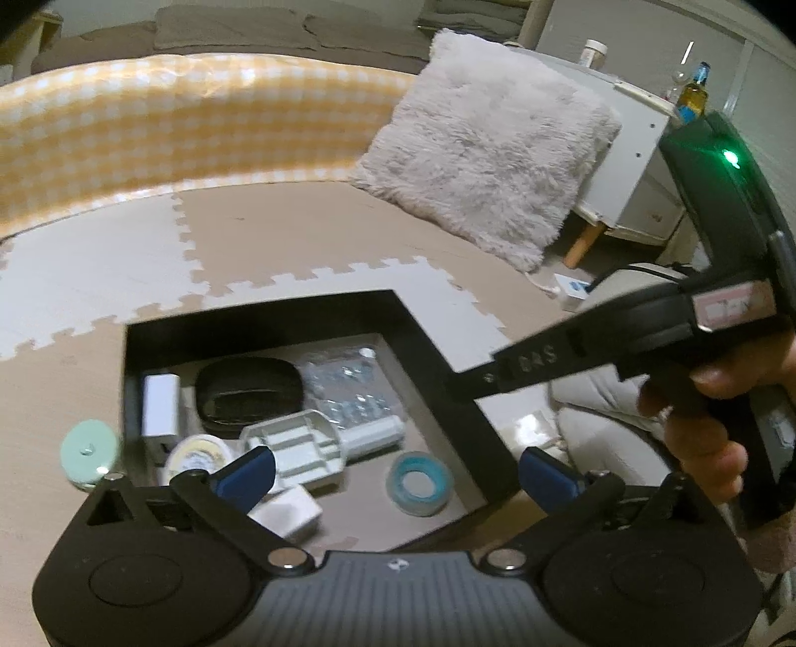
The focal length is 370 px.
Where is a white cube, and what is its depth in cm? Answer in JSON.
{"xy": [288, 515], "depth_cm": 17.7}
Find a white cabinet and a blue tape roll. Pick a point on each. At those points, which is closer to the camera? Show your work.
White cabinet: at (632, 164), depth ≈ 46.2 cm
Blue tape roll: at (421, 485), depth ≈ 24.4 cm
Compare the depths: 24.4 < 46.2
Closer to the camera: blue tape roll
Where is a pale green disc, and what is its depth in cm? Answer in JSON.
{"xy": [89, 450], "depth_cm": 17.6}
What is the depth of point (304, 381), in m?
0.271
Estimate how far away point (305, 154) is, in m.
0.553
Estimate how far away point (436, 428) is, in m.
0.257
